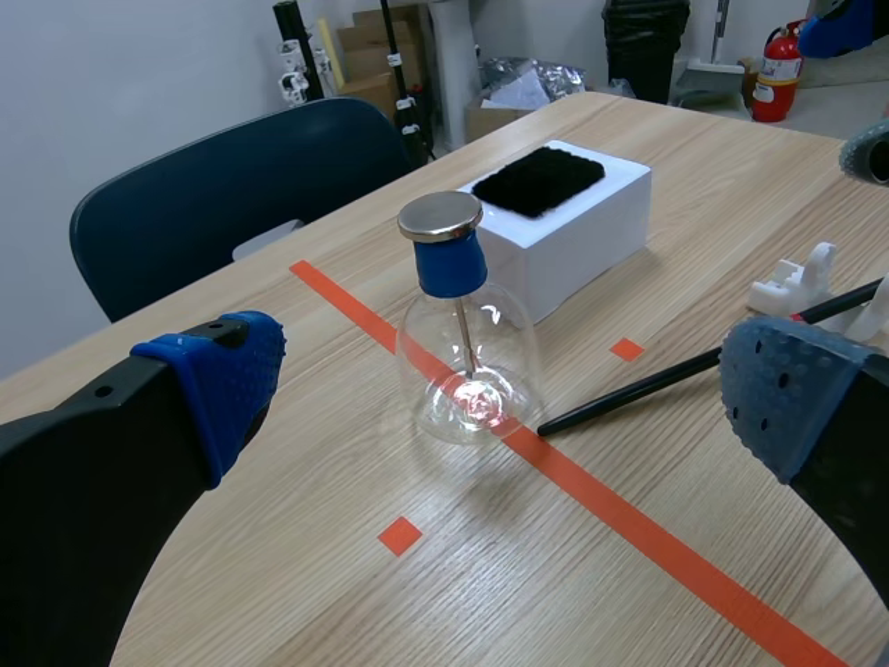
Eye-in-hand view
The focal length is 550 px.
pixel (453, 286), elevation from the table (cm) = 11.7
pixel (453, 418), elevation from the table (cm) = 2.9
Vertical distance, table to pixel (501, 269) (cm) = 4.9
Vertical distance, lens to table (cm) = 29.9
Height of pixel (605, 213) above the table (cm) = 6.3
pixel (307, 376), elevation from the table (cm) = 0.0
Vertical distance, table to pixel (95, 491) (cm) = 24.5
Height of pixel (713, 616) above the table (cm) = 0.0
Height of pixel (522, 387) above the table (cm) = 4.1
